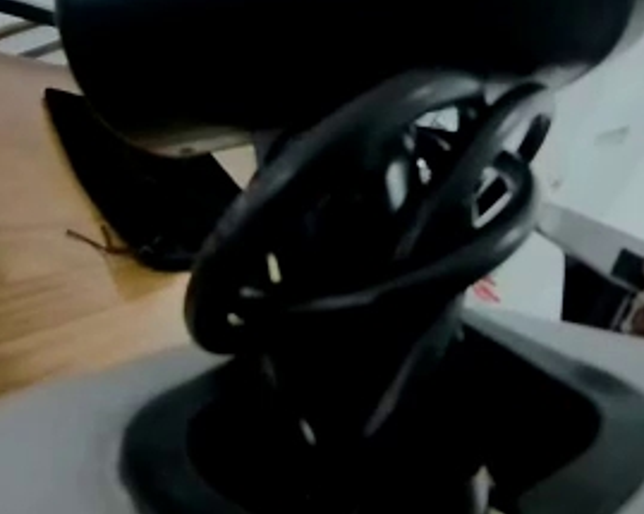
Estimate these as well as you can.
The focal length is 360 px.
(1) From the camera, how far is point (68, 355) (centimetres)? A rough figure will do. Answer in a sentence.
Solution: The camera sees point (68, 355) at a depth of 26 centimetres.
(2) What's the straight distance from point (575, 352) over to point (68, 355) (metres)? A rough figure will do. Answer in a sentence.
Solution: A string stretched from point (575, 352) to point (68, 355) would measure 0.31 metres.
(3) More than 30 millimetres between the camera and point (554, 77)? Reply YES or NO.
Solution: YES
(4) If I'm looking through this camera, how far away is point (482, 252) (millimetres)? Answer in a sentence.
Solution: Seen from the camera, point (482, 252) lies at a depth of 69 millimetres.
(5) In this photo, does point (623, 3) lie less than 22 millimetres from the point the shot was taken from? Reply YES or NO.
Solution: NO
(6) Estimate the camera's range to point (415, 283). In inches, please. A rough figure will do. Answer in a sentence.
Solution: From where the picture was taken, point (415, 283) is about 3 inches away.
